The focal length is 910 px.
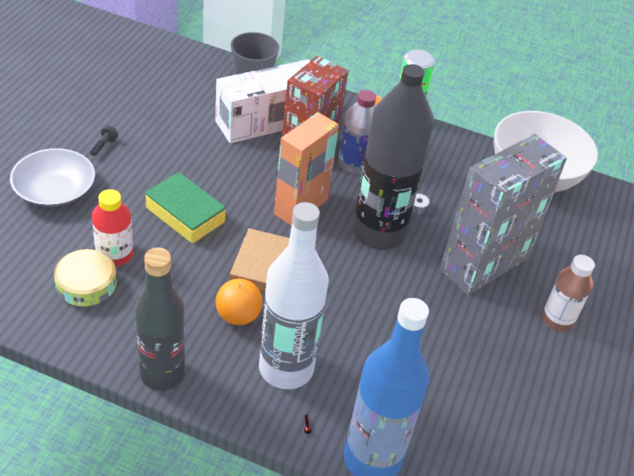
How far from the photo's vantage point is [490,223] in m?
1.266

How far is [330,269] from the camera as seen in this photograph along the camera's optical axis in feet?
4.540

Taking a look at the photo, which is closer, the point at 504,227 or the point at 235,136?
the point at 504,227

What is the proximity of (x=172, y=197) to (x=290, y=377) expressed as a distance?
372 mm

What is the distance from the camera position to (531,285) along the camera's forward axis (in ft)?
4.602

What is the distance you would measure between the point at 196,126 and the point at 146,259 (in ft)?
1.881

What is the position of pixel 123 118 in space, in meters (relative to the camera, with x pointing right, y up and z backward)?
(-0.337, 0.208, -1.579)

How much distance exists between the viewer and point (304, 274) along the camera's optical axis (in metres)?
1.079

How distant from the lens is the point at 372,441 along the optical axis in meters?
1.076

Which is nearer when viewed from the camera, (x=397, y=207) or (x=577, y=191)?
(x=397, y=207)

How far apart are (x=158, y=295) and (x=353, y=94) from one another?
741 millimetres

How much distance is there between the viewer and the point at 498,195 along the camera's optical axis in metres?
1.228

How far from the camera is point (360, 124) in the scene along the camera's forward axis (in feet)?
4.815

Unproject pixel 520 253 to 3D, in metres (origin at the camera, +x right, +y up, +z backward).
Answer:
(0.315, -0.024, -1.405)

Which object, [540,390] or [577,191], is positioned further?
[577,191]

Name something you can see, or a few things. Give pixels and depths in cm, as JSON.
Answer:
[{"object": "cup", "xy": [253, 50], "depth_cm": 167.6}, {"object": "bottle", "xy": [389, 397], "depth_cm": 100.7}]

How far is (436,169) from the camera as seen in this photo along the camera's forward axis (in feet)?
5.145

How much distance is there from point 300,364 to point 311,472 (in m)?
0.138
